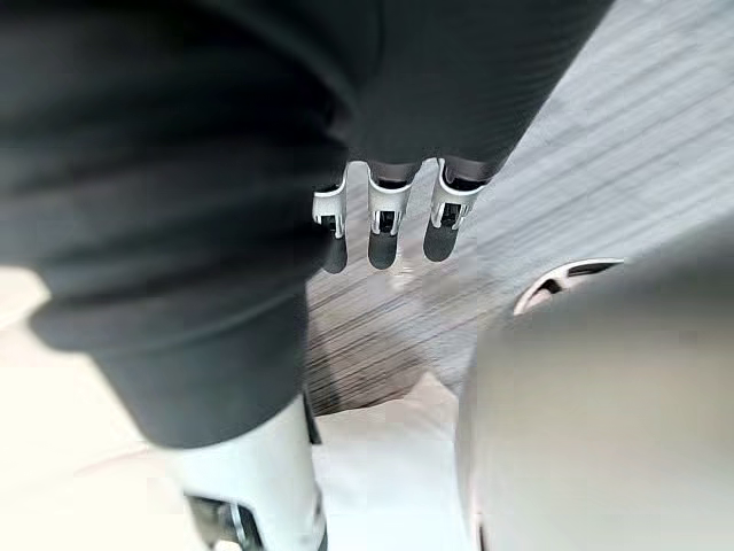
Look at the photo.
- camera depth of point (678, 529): 6.8 centimeters
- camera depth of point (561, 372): 7.2 centimeters
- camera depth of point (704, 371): 7.0 centimeters
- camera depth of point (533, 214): 58.0 centimeters
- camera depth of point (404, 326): 61.5 centimeters
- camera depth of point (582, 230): 54.5 centimeters
